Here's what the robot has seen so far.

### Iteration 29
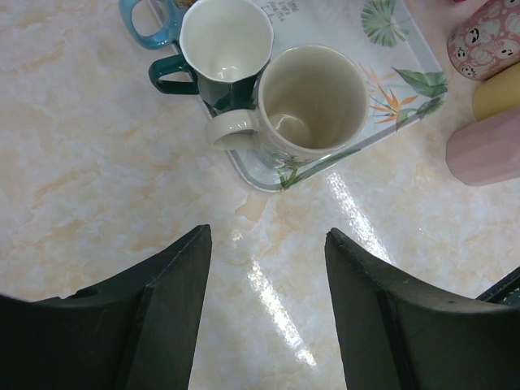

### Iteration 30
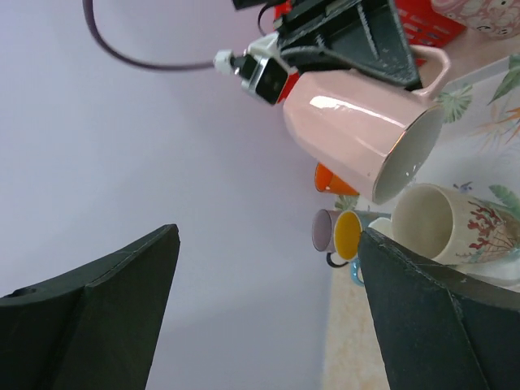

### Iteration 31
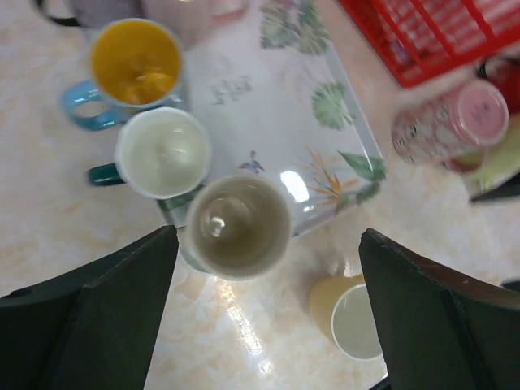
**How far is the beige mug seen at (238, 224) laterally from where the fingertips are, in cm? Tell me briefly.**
Approximately 3.5 centimetres left.

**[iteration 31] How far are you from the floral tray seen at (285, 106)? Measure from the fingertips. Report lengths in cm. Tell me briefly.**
Looks like 32.3 centimetres.

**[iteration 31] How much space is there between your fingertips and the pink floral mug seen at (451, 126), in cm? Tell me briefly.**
Looks like 33.0 centimetres.

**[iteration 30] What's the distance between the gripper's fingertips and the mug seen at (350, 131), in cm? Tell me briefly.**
12.0 centimetres.

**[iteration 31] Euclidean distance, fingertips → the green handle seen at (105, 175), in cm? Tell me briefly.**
About 20.8 centimetres.

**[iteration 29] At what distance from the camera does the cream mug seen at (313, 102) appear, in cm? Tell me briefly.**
About 33.0 centimetres.

